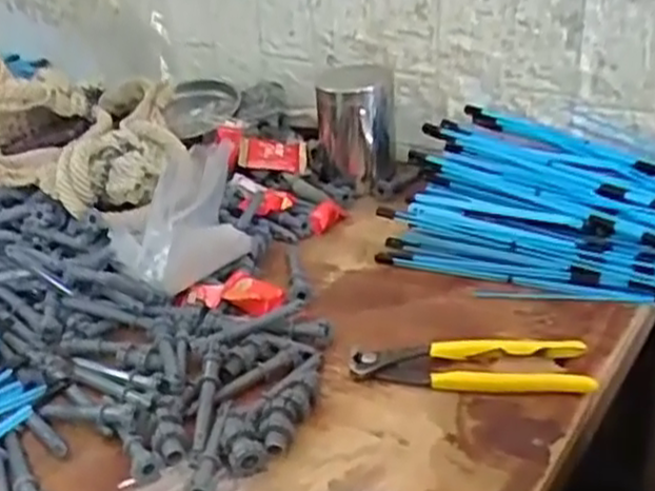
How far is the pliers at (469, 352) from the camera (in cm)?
55.2
